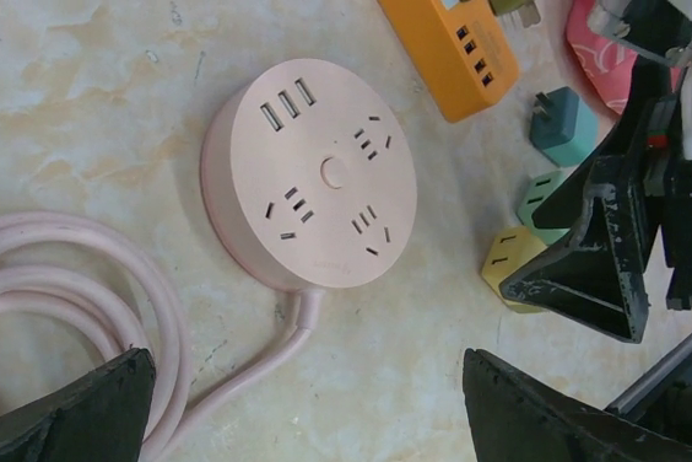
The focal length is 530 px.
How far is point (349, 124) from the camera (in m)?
0.254
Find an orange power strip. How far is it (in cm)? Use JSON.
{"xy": [448, 30], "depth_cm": 29.9}
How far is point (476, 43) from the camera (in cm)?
31.3
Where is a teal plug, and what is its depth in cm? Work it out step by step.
Position in the image: (563, 125)
Edges: (539, 148), (584, 103)
Apparent span = sqrt((584 - 539)^2 + (148 - 103)^2) = 64 px
True span: about 4.5 cm
Distance from the camera = focal length * true span / apparent span = 530 * 4.5 / 64 = 37.3 cm
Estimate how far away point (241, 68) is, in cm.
25.6
